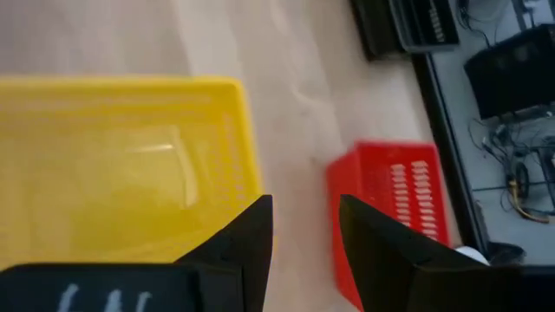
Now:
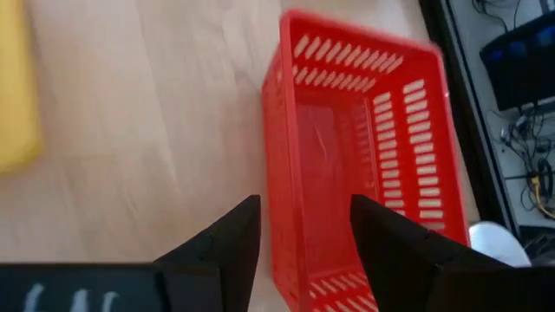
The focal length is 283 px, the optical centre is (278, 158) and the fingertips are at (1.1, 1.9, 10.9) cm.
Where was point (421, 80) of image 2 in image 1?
[423, 160]
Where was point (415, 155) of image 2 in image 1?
[420, 206]
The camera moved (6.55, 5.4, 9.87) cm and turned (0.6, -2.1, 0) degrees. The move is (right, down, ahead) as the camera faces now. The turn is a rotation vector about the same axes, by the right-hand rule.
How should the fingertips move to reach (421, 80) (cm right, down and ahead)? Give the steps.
Match in image 1: (423, 160)
Lens distortion: small
Corrected for the turn = (423, 160) rotated by (-0.6, 2.1, 0) degrees = (436, 163)
Disparity in y = 163 - 80 = 83 px
Pixels from centre = 163 - 158 = 5 px
Depth = (focal length · move down - pixels from centre · move ahead) / disparity = (283 · 5.4 - 5 · 9.87) / 83 = (1528.2 - 49.35) / 83 = 1478.85 / 83 = 17.8 cm
Right of the camera = (x - centre x) · depth / focal length = (421 - 278) · 17.8 / 283 = 9.0 cm
Down from the camera = (y - centre y) · depth / focal length = (80 - 158) · 17.8 / 283 = -4.9 cm
From the fingertips = (right, down, depth) - fingertips = (9.0, -4.9, 17.8) - (1.1, 1.9, 10.9) = (7.9, -6.8, 6.9) cm
Is that point where the fingertips would close? no
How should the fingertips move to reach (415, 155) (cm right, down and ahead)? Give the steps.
Match in image 1: (420, 206)
Lens distortion: small
Corrected for the turn = (420, 206) rotated by (-0.6, 2.1, 0) degrees = (434, 210)
Disparity in y = 210 - 155 = 55 px
Pixels from centre = 210 - 158 = 52 px
Depth = (focal length · move down - pixels from centre · move ahead) / disparity = (283 · 5.4 - 52 · 9.87) / 55 = (1528.2 - 513.24) / 55 = 1014.96 / 55 = 18.5 cm
Right of the camera = (x - centre x) · depth / focal length = (415 - 278) · 18.5 / 283 = 9.0 cm
Down from the camera = (y - centre y) · depth / focal length = (155 - 158) · 18.5 / 283 = -0.2 cm
From the fingertips = (right, down, depth) - fingertips = (9.0, -0.2, 18.5) - (1.1, 1.9, 10.9) = (7.9, -2.1, 7.6) cm
Is that point where the fingertips would close? no
